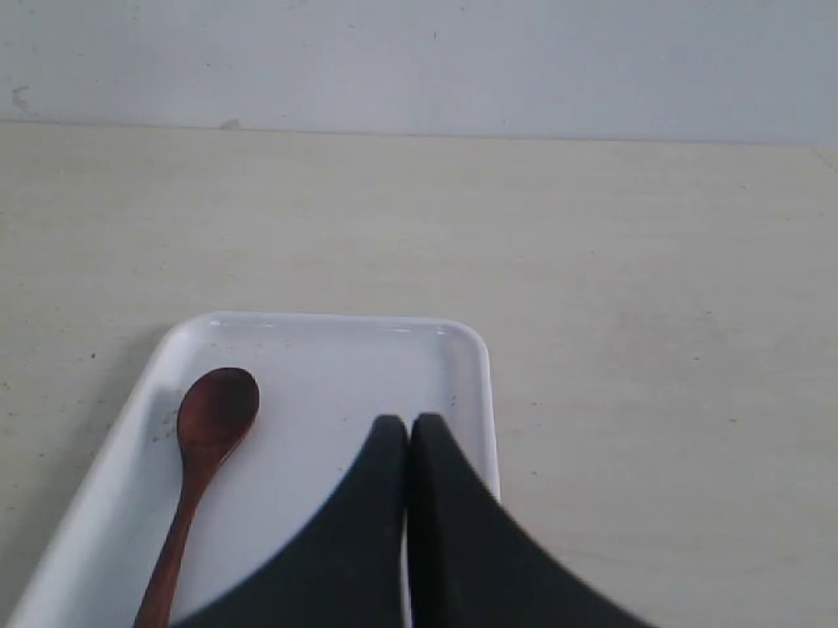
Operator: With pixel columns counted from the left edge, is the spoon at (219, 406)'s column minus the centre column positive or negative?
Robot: negative
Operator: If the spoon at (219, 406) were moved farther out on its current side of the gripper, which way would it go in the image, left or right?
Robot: left
